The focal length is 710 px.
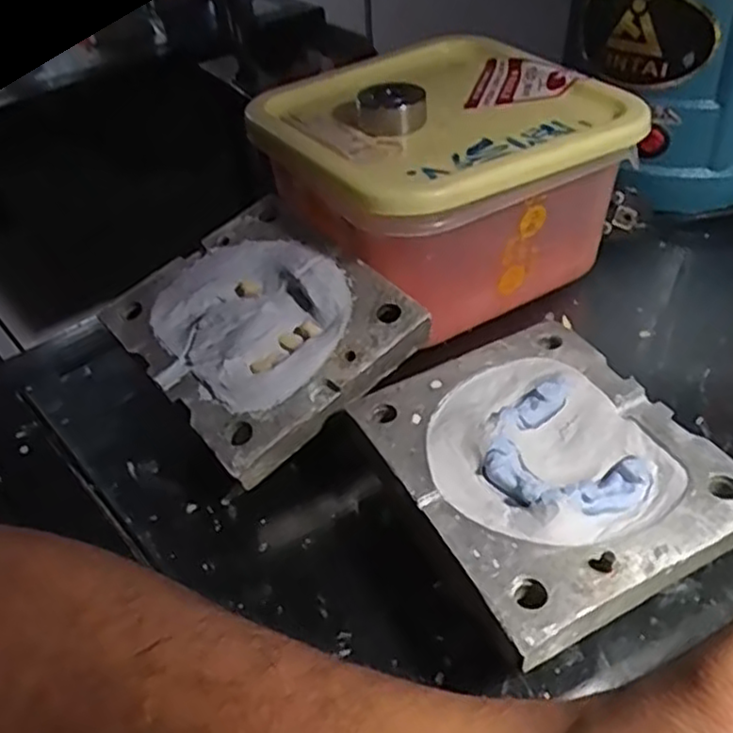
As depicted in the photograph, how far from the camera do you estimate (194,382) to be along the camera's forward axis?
0.328 m

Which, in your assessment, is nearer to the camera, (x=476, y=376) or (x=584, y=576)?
(x=584, y=576)

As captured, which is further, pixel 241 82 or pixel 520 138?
pixel 241 82

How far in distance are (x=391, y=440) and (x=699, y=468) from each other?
0.382 ft

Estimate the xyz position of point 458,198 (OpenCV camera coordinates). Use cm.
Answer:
(4.0, -7.4, 31.3)

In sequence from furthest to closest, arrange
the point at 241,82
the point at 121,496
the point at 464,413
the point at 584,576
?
the point at 241,82 → the point at 121,496 → the point at 464,413 → the point at 584,576

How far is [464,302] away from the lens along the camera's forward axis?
1.233 ft

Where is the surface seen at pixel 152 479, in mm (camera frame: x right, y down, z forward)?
(-102, 54, 339)

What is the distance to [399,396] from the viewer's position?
0.307m

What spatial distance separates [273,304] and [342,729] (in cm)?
20.7

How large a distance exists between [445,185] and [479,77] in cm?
14.4

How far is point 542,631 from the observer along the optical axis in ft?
0.731

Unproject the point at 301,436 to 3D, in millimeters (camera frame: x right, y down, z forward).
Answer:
(-29, 31, 311)

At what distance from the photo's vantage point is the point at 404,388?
311 mm

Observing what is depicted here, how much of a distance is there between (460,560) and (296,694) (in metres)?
0.083

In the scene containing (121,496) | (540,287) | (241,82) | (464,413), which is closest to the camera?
(464,413)

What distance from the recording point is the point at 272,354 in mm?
325

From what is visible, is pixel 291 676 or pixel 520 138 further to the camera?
pixel 520 138

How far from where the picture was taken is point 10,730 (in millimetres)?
203

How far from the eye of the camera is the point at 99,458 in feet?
1.162

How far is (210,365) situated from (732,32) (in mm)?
342

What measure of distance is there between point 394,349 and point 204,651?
16.2 cm

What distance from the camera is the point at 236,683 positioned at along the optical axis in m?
0.186
